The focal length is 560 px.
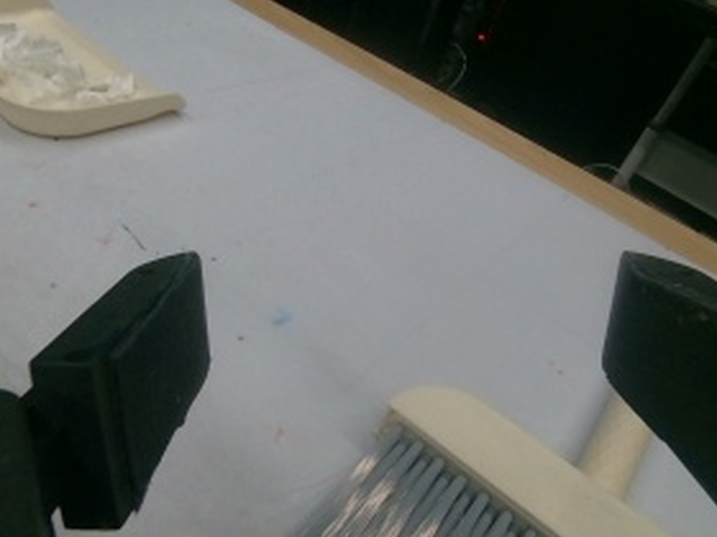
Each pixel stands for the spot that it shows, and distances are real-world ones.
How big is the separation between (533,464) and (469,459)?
2.5 cm

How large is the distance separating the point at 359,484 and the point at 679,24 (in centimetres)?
105.5

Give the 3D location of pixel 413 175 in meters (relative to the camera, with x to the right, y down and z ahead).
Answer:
(0.038, -0.065, 0.389)

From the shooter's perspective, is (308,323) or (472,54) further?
(472,54)

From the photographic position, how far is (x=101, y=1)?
1.593 feet

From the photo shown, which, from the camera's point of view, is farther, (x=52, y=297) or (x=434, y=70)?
(x=434, y=70)

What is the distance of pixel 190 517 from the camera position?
18.3 cm

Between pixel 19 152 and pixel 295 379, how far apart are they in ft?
0.673

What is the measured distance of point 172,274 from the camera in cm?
8.9

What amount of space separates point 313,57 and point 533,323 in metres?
0.331

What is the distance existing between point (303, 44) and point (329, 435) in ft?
1.360

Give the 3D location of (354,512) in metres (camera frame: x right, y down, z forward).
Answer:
(-0.001, 0.084, 0.191)

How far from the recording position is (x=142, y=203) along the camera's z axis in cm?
29.7

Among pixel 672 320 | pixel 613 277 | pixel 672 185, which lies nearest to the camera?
pixel 672 320

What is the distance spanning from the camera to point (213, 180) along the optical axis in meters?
0.328

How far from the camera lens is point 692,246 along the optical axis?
1.454ft

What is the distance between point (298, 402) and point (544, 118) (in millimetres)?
1783

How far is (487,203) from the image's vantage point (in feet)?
1.264

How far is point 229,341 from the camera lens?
242mm

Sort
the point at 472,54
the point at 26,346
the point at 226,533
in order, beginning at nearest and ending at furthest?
the point at 226,533
the point at 26,346
the point at 472,54

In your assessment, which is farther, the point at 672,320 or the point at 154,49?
the point at 154,49

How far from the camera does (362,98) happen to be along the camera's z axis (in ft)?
1.525

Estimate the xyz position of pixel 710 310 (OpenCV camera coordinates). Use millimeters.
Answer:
(48, 6, 75)
